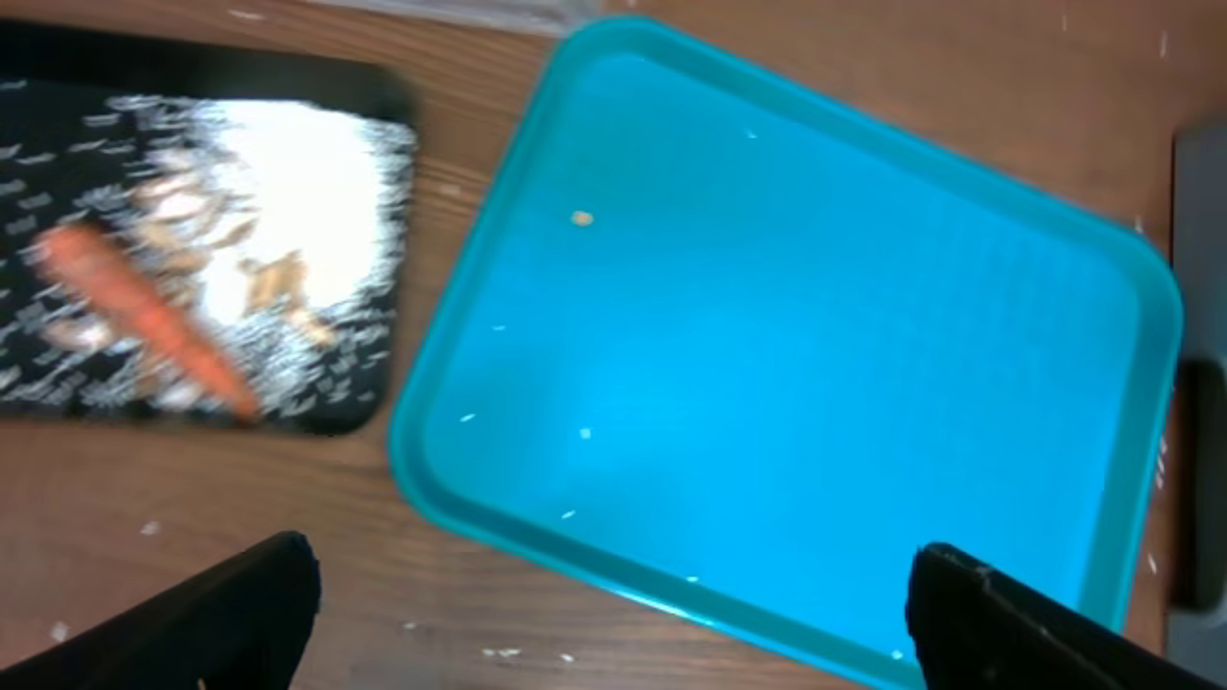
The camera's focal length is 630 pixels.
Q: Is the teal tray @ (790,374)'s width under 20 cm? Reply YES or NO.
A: NO.
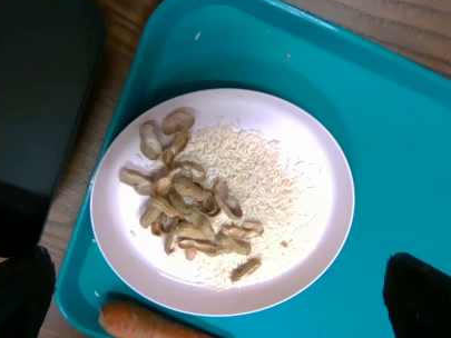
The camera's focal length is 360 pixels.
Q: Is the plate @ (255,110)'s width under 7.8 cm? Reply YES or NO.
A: NO.
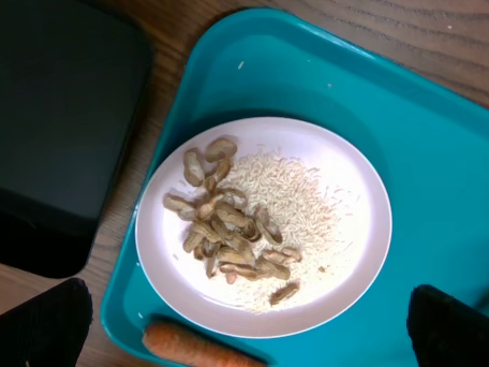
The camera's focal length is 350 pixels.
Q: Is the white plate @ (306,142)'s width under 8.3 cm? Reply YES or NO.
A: NO.
